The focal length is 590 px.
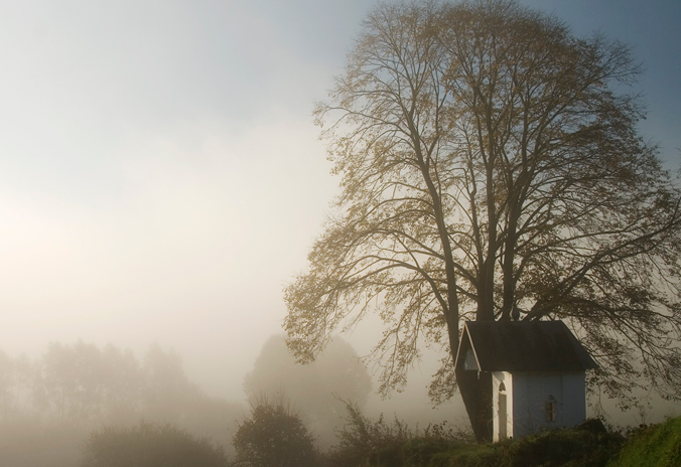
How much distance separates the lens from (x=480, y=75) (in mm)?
21567

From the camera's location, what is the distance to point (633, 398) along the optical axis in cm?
1977

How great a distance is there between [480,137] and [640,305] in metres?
7.79

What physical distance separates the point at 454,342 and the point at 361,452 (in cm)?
603

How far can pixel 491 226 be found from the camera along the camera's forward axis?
21.4m

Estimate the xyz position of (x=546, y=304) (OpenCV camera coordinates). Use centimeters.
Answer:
(711, 248, 2080)

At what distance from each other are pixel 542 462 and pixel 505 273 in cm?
781

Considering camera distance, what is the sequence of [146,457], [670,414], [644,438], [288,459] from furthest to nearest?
[146,457] > [288,459] > [670,414] > [644,438]

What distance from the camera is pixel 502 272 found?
22.5m

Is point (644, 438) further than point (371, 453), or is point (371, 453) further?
point (371, 453)

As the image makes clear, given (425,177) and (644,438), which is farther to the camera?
(425,177)

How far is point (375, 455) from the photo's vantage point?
70.9 ft

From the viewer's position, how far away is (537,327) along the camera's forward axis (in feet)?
64.2

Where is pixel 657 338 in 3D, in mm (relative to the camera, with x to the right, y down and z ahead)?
(10192, 3420, 19538)

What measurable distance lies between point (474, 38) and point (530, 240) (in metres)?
7.38

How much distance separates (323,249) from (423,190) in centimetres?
439

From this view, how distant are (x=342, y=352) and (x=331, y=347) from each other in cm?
142

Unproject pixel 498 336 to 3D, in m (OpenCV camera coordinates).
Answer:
(5.07, 3.35, 19.26)

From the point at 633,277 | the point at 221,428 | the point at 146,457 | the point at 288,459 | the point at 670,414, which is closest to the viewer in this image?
the point at 670,414

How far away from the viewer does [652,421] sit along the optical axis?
14398 millimetres

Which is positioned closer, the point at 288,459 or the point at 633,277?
the point at 633,277

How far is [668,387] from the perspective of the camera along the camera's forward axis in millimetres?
19204

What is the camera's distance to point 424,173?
2202cm
